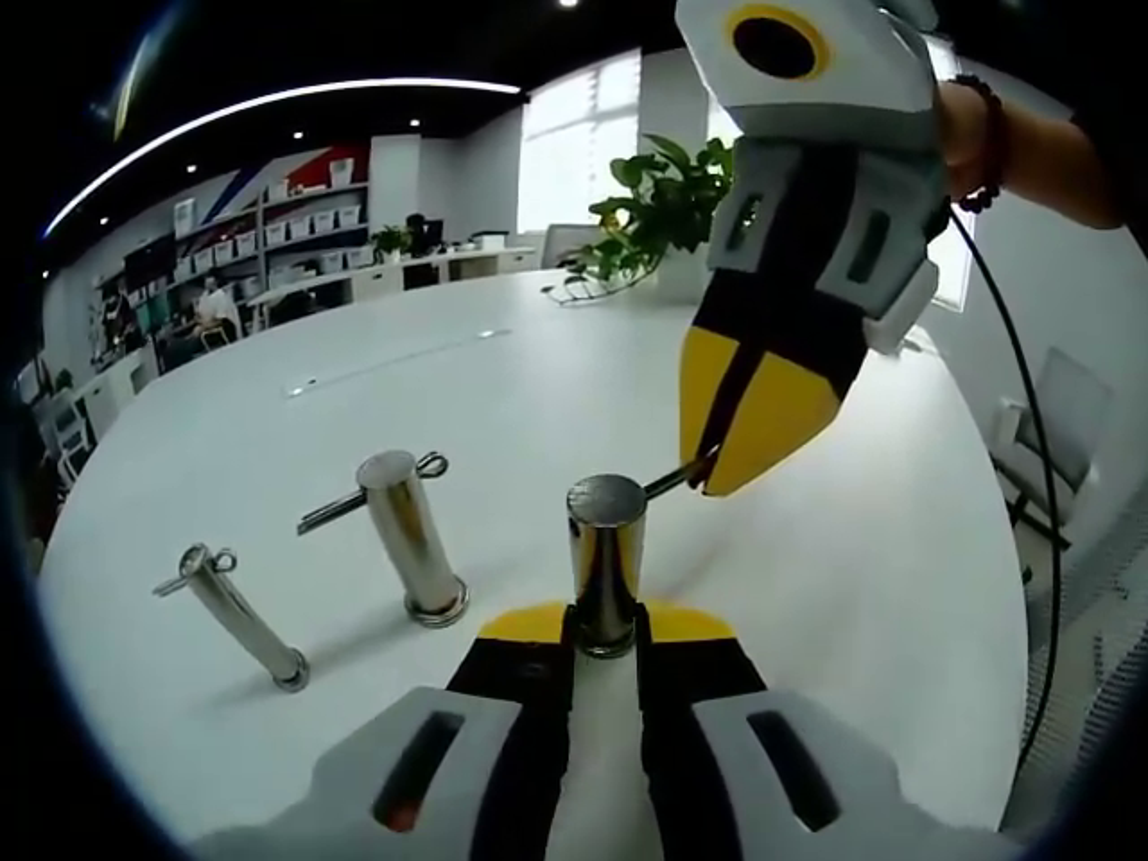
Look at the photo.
The cylindrical metal pin seen at (x=603, y=503) — how wide is it in reality? Use m.

0.018 m

